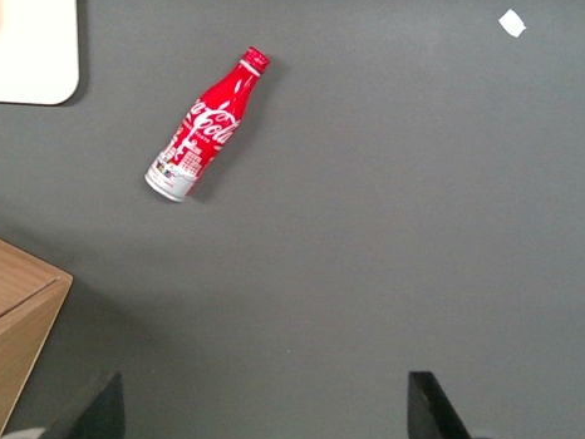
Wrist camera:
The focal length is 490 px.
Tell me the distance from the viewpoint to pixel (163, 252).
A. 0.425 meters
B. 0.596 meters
B
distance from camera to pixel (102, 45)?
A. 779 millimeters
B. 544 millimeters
B
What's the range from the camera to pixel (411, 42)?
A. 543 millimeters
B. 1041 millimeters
A
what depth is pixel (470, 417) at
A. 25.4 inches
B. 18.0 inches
A
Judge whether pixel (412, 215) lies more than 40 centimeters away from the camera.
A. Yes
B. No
A
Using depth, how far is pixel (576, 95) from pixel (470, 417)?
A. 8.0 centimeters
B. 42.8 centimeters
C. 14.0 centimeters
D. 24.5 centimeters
B
